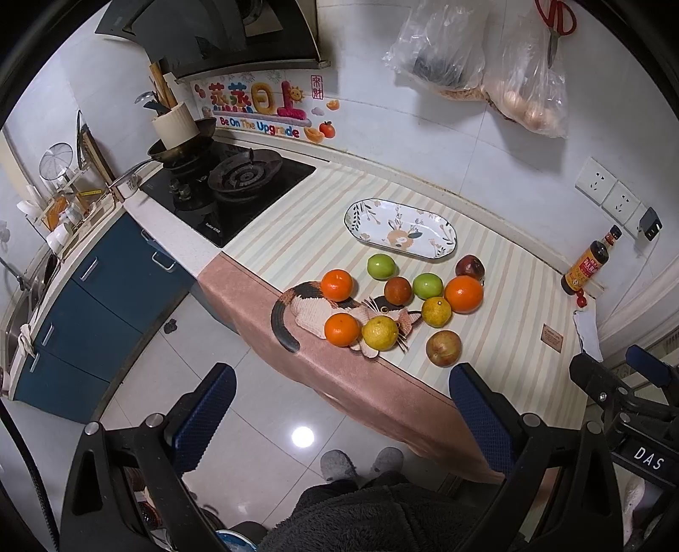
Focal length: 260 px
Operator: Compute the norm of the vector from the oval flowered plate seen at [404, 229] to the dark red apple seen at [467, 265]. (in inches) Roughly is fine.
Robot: Around 8 in.
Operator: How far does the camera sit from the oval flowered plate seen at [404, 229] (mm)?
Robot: Estimated at 626 mm.
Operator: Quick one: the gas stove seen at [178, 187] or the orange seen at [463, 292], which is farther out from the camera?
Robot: It would be the gas stove.
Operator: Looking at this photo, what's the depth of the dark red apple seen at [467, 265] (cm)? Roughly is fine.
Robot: Maybe 51 cm.
